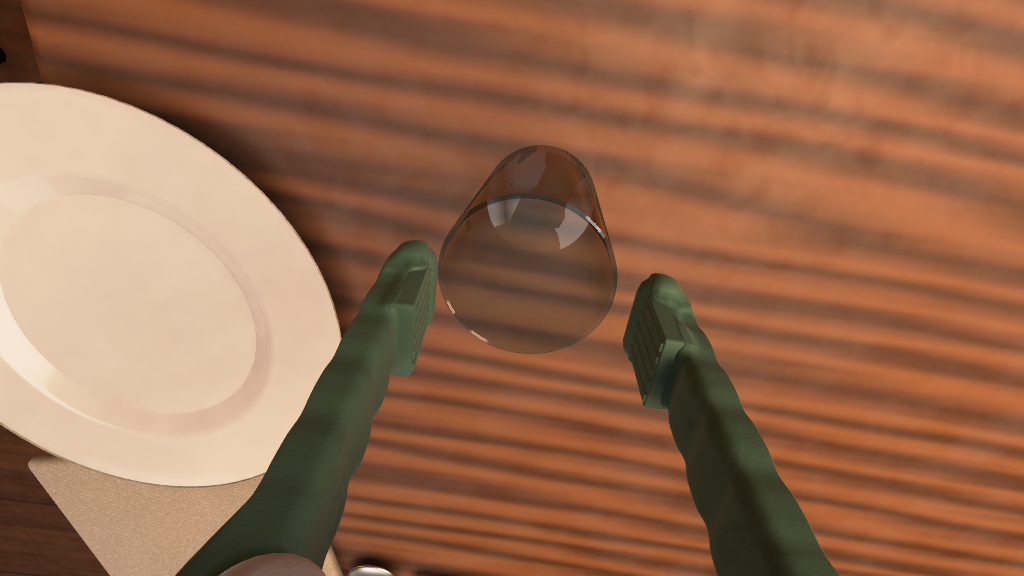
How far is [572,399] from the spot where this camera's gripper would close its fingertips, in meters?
0.206

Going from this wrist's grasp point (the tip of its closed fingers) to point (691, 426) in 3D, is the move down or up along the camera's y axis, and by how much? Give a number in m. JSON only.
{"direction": "down", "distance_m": 0.031}

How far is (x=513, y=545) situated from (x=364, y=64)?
0.400m

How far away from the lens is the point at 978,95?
26.4cm

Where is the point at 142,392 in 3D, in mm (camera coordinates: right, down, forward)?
(-278, 79, 366)

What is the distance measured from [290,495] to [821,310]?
1.130 ft

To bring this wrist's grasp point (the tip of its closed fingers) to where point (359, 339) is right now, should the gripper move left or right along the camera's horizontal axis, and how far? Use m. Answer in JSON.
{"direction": "left", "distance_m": 0.046}

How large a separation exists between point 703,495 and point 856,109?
0.261 meters

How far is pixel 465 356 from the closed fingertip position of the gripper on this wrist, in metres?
0.183

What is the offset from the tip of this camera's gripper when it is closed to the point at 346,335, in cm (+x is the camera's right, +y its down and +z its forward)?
(-4.9, 0.7, -5.4)

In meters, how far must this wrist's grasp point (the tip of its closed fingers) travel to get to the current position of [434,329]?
0.176

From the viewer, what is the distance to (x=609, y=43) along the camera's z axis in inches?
10.19

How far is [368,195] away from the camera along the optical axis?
0.982ft

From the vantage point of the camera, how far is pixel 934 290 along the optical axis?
1.034 feet

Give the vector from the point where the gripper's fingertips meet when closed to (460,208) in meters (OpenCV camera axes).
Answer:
(-0.040, -0.054, 0.125)

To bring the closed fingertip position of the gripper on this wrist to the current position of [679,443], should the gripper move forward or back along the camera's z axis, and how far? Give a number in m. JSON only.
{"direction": "back", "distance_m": 0.047}

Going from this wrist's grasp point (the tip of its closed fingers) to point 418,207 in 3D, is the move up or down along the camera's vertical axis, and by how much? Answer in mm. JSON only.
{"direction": "up", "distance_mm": 54}

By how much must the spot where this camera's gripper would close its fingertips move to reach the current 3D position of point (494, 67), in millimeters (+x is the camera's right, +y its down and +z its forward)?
(-17, -125, 89)

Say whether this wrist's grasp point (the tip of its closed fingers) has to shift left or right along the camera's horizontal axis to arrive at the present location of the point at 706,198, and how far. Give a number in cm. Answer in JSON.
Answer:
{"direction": "right", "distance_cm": 11.0}

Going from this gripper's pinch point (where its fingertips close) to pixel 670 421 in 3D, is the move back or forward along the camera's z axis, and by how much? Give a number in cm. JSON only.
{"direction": "back", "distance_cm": 3.9}
